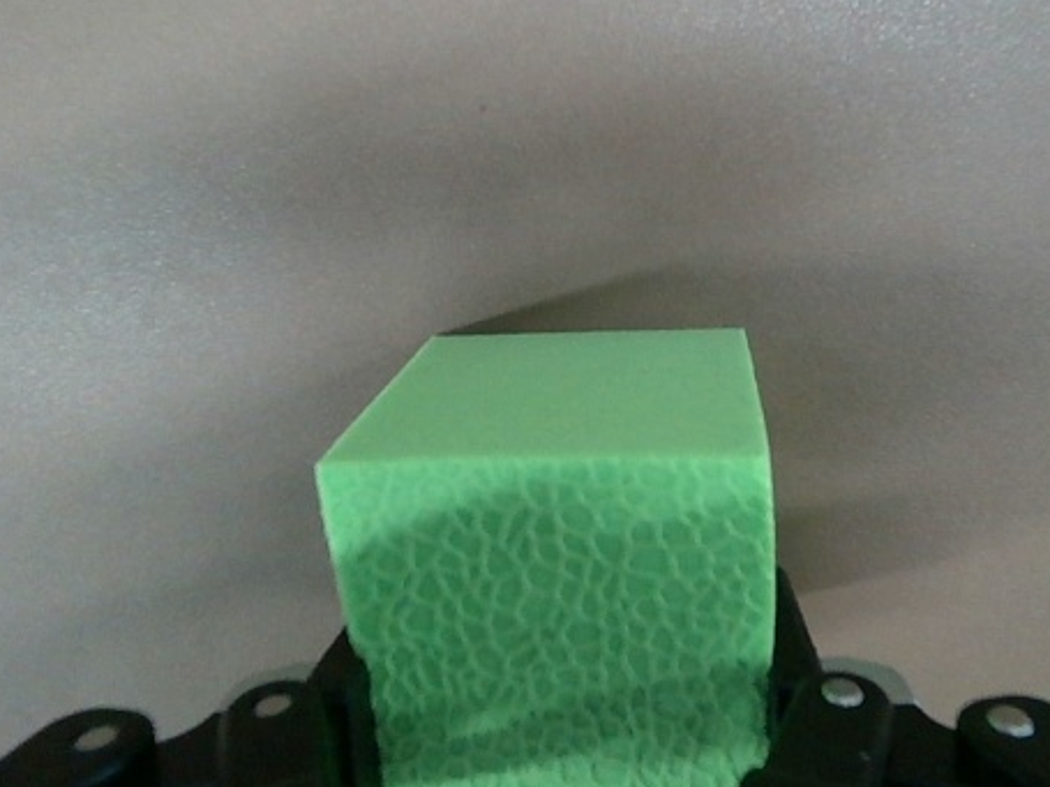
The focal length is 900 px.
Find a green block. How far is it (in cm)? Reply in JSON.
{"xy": [548, 504], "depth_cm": 11.7}
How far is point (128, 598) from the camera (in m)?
0.191
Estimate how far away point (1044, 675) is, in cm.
18.3
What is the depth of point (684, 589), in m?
0.119
